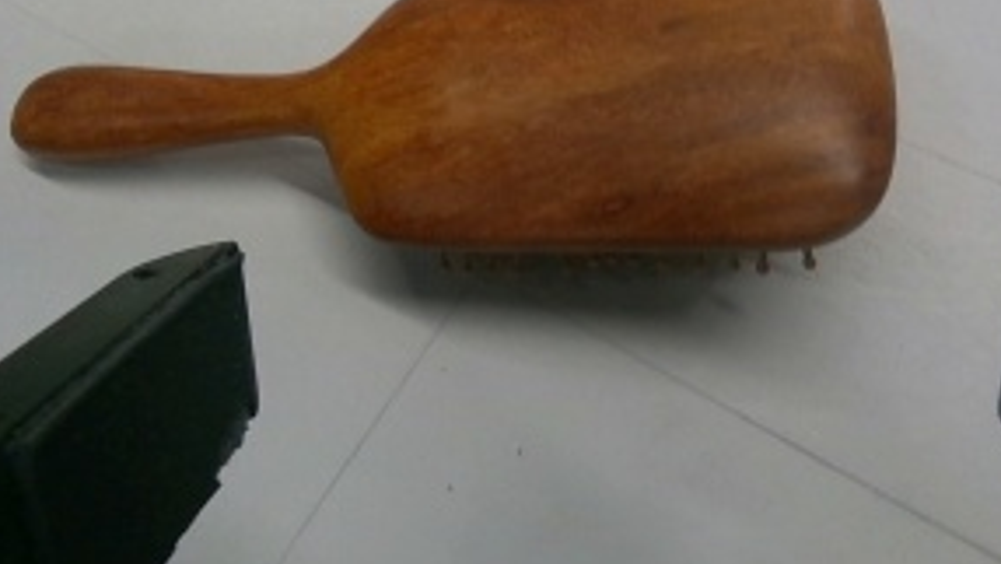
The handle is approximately 2 cm in width.
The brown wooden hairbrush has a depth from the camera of 17 cm.
